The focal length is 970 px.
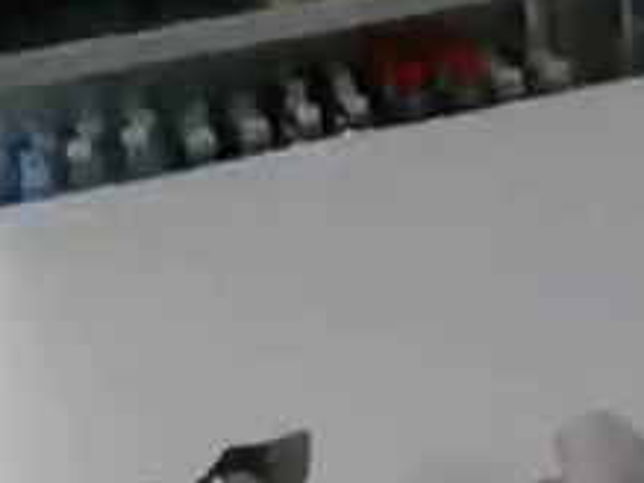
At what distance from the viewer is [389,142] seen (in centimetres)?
53.5

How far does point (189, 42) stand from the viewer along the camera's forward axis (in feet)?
4.072

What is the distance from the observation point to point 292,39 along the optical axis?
4.974ft

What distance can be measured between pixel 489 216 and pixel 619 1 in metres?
0.909

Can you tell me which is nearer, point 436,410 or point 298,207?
point 436,410

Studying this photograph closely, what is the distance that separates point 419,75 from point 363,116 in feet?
0.315

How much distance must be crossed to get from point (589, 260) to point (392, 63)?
3.336 ft

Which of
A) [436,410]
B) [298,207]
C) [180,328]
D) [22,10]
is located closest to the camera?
[436,410]

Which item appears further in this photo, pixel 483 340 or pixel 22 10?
pixel 22 10

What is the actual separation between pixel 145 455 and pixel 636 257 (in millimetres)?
198

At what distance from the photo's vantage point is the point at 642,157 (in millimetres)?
463

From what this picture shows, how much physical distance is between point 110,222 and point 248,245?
0.288ft

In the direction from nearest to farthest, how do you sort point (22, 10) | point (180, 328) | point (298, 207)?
point (180, 328) → point (298, 207) → point (22, 10)

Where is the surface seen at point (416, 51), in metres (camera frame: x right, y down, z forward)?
(0.141, -0.278, 1.413)

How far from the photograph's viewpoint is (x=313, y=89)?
145.7cm

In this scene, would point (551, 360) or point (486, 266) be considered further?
point (486, 266)

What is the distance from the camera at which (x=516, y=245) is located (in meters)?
0.402

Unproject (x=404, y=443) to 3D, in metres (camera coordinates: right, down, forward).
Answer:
(0.026, 0.061, 0.296)

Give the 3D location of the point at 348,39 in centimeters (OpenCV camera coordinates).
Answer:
(4.5, -31.1, 149.7)

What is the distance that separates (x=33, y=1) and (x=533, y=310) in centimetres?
103.3

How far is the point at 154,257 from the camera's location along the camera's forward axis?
45.2 centimetres

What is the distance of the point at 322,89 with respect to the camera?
144.7 centimetres

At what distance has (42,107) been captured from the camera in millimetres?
1479
